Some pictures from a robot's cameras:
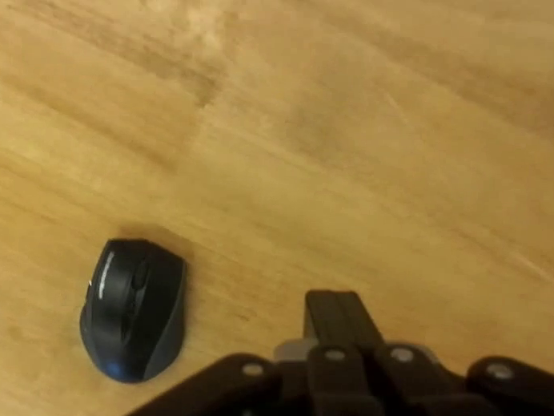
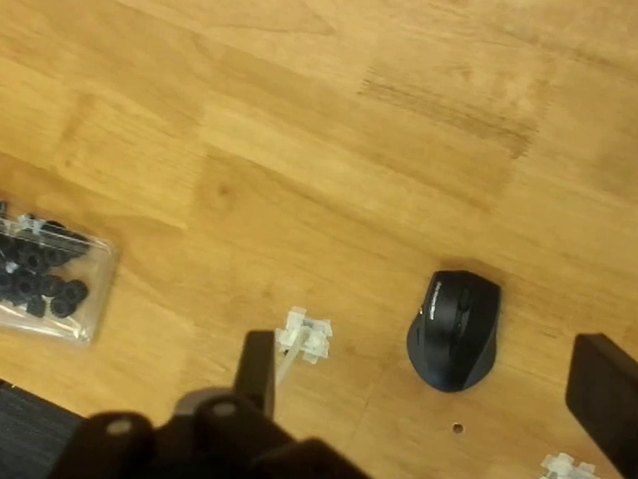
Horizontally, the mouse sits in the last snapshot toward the right.
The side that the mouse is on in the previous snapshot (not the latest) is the left.
